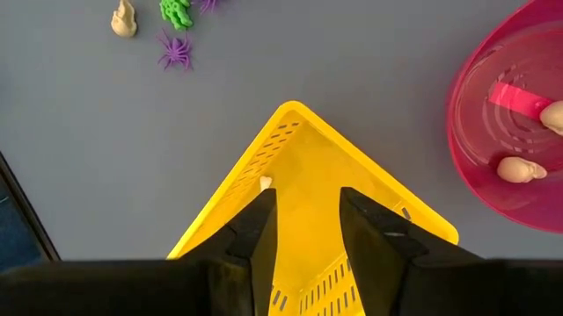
On which side, left or right, of the fingers is the skull at 515,169? right
Is the pink bowl at 493,175 on the left or right of the gripper as seen in the photo? right
In the approach direction, what's the distance between the fingertips and the yellow tray at 307,175, in centimeters? 9.5
